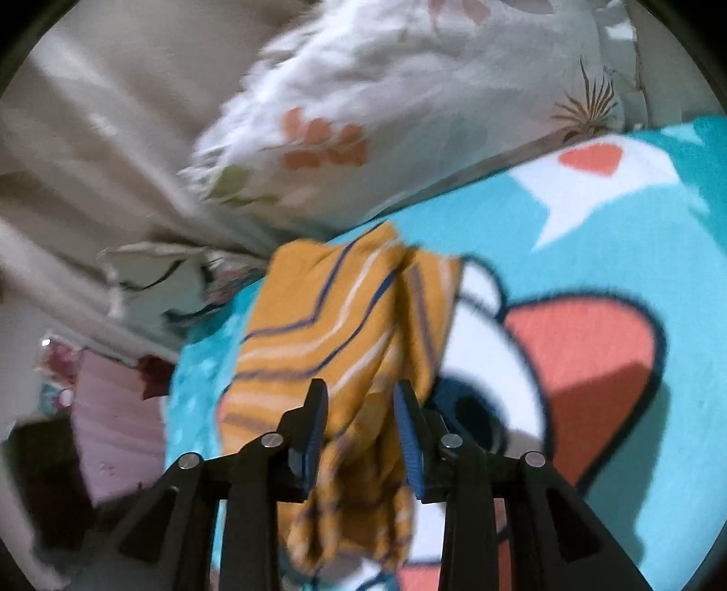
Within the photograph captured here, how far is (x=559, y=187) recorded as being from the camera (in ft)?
0.54

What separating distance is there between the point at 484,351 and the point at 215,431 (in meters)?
0.42

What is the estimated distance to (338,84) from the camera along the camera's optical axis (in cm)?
16.1

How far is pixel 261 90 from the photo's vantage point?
0.18 m

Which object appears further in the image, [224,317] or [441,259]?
[224,317]

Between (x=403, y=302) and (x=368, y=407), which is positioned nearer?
(x=368, y=407)

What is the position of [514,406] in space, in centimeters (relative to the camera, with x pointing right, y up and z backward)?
(9.1, -6.5, -14.0)

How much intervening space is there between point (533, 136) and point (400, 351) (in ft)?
0.68

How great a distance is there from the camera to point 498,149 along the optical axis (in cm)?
19.2

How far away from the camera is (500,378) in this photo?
0.507ft

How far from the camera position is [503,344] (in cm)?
16.2

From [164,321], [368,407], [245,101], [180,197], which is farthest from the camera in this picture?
[164,321]

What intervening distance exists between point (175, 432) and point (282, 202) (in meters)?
0.60

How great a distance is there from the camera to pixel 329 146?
207mm

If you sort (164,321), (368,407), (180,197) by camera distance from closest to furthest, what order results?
(368,407)
(180,197)
(164,321)

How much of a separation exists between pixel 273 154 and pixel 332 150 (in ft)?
0.18

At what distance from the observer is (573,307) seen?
0.444 ft

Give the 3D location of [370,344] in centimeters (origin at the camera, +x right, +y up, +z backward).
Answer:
(0.4, -3.1, -17.4)

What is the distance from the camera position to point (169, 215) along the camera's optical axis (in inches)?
14.23

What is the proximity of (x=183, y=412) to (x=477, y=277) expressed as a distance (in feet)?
2.14

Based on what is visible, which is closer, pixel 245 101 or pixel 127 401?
pixel 245 101

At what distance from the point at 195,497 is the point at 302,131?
0.779ft

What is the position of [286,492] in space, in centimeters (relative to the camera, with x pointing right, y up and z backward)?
(-2.2, -5.5, -6.2)
